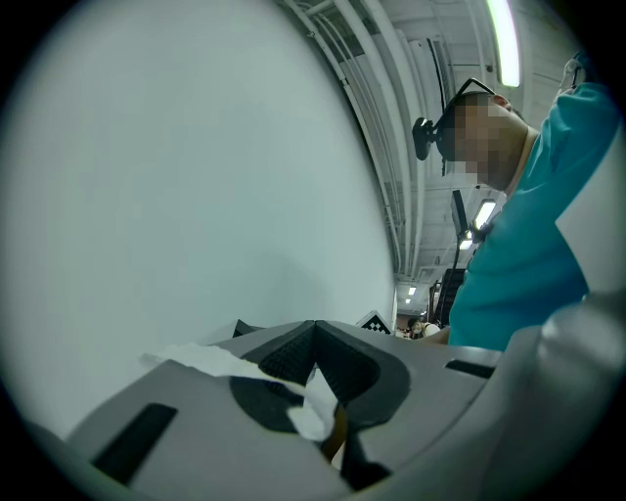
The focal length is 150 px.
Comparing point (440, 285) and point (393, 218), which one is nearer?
point (393, 218)

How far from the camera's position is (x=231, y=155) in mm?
242

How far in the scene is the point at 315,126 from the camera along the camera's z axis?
19.78 inches

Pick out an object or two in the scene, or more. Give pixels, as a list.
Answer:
- old roll remnant [314, 412]

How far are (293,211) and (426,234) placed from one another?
9.710 feet

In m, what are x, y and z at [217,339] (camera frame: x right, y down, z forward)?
(-0.176, 0.165, 0.220)

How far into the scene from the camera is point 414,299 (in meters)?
5.488

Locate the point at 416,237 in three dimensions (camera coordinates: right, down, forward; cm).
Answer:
(161.0, -19.5, 203.2)

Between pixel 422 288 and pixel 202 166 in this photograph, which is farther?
pixel 422 288

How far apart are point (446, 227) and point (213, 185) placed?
3.130m

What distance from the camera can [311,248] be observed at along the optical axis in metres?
0.479

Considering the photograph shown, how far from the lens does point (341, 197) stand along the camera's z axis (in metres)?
0.699

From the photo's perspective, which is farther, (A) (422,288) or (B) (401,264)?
(A) (422,288)

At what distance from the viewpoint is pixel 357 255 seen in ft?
2.966

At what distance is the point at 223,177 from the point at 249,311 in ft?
0.889

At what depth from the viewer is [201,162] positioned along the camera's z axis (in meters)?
0.198

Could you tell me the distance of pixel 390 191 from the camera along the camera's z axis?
1.567 metres

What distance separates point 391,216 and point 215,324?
2.009 metres
